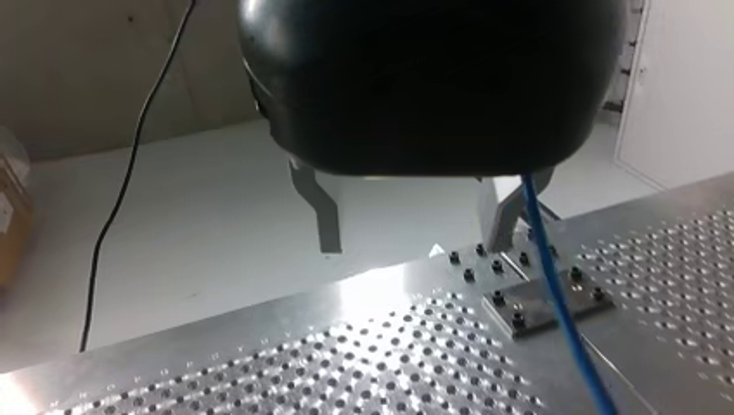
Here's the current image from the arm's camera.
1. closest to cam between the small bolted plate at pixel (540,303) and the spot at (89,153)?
small bolted plate at pixel (540,303)
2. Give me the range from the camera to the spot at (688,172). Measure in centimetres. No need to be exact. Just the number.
172
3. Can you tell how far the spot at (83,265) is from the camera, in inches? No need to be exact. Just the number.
66
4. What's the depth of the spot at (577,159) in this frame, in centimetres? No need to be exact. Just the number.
209
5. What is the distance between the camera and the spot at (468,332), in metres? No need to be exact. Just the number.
0.43
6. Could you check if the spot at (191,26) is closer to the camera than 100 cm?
no
